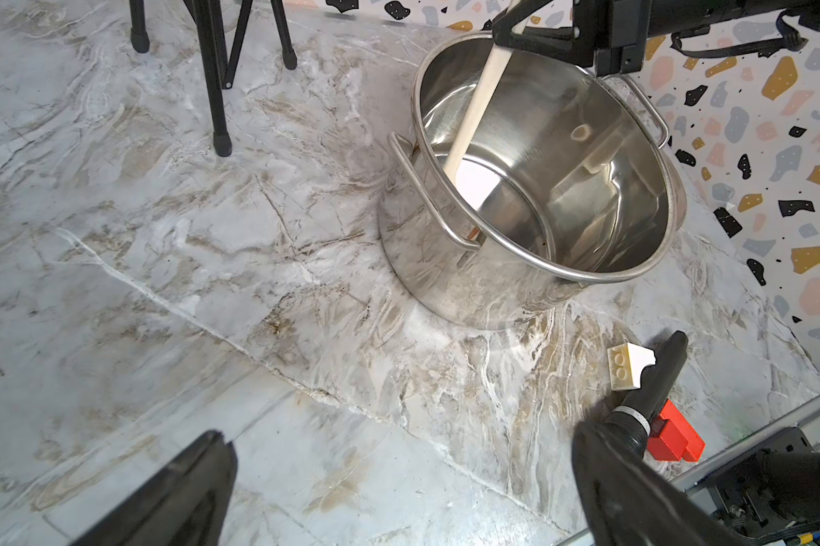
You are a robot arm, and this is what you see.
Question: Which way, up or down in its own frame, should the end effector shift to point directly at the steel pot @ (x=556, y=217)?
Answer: down

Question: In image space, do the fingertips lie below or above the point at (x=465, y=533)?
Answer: above

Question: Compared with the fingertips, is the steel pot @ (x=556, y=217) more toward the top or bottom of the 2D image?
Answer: top

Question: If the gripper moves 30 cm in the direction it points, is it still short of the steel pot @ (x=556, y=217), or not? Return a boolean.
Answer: true

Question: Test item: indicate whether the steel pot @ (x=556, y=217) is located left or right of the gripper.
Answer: right

